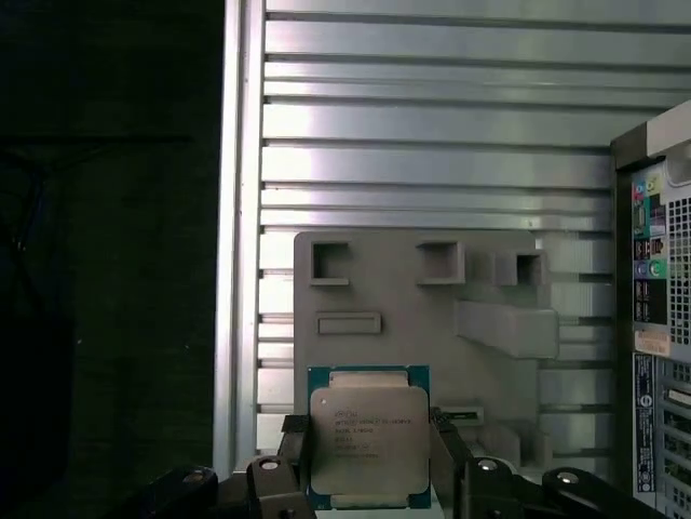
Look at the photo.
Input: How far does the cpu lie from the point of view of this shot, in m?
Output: 0.152 m.
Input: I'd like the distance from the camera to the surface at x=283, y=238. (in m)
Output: 0.389 m.
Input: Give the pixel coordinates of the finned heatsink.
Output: Not found.
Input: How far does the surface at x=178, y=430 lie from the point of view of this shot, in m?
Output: 1.198 m.
